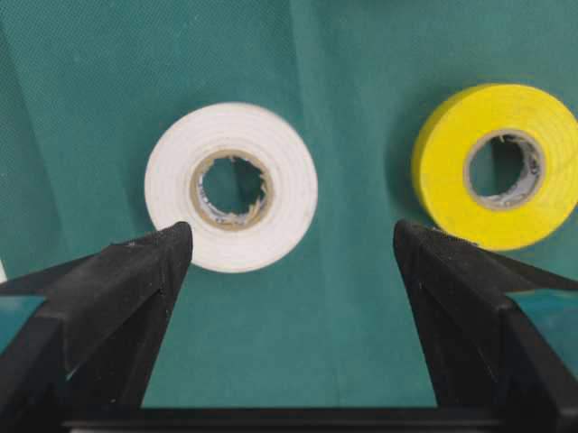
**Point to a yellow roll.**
x=442, y=172

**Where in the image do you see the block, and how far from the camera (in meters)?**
The camera can't see the block from here.

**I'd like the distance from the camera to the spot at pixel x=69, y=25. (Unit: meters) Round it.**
Approximately 0.25 metres.

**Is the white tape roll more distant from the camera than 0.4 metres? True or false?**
false

